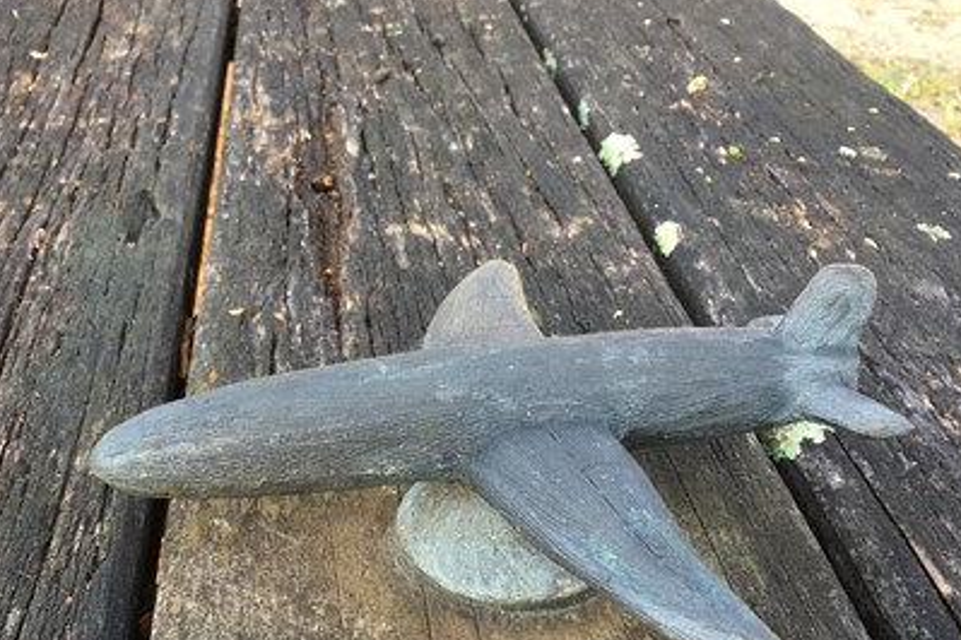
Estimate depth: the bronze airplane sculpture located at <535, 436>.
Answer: 14.9 inches
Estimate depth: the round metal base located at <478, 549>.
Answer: 15.4 inches
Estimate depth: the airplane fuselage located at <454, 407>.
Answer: 14.8 inches
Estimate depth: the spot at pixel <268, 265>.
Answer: 19.9 inches
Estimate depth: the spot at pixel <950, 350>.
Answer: 19.2 inches
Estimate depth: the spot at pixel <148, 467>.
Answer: 14.7 inches
